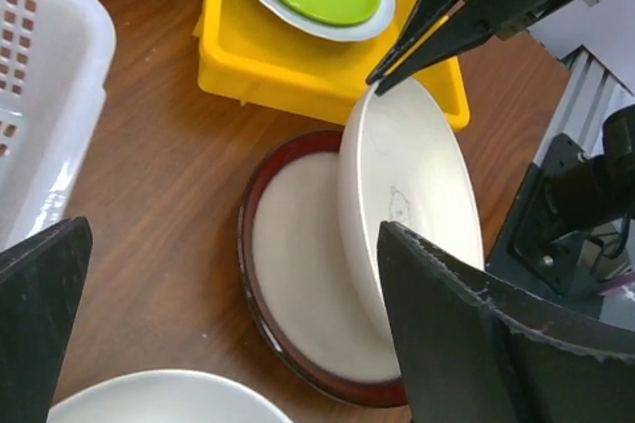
Should the camera pan right to bring the plastic bin at [8, 44] to the centre of the shot?

no

If a marble started at the plastic bin at [8, 44] and rolled straight toward the right edge of the photo, would it cross the photo's centre line?

yes

